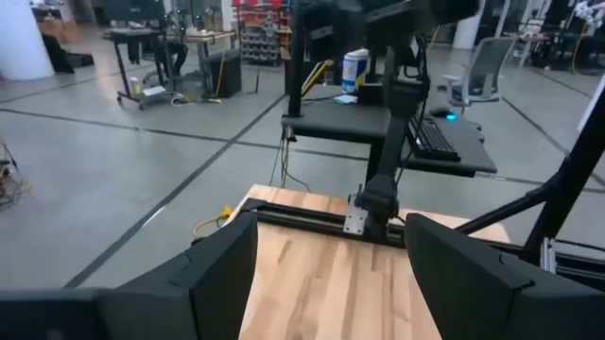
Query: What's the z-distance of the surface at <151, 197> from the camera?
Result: Close to 2415 mm.
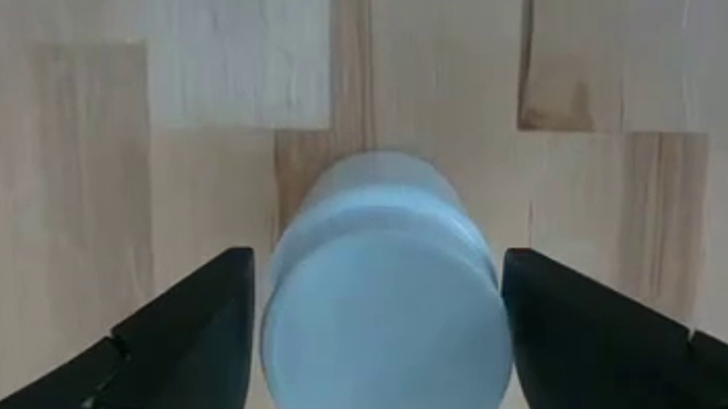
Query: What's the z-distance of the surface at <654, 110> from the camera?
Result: Close to 158 mm.
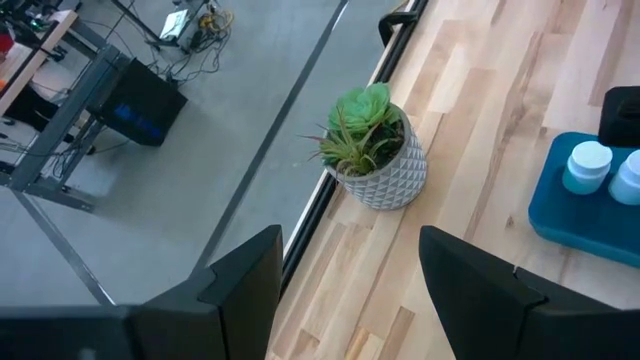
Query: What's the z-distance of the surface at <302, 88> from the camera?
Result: Close to 2060 mm.
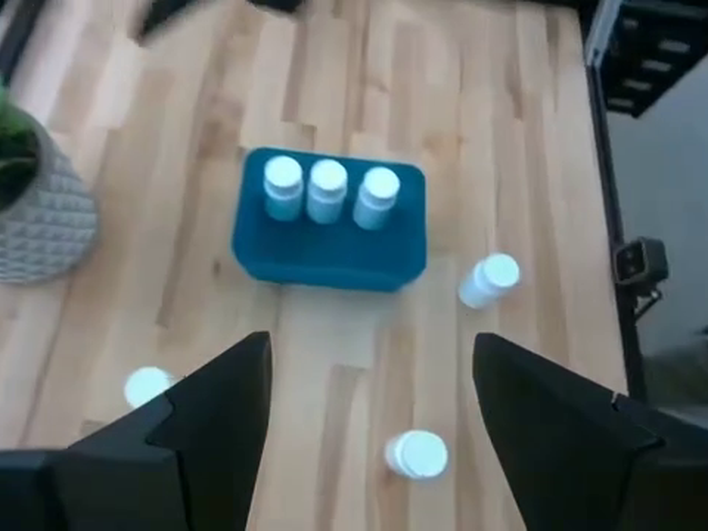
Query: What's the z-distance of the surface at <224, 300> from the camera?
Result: Close to 487 mm.
